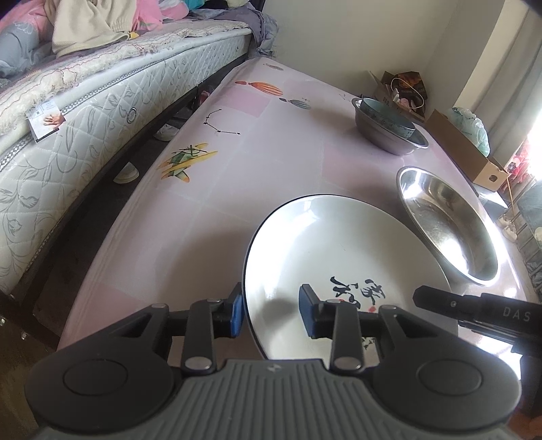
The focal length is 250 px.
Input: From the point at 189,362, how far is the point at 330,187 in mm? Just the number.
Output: 256
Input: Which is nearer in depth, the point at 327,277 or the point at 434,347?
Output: point at 434,347
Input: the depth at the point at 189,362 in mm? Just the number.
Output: 60
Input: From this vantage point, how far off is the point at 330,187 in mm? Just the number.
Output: 283
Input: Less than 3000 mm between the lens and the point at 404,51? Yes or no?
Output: yes
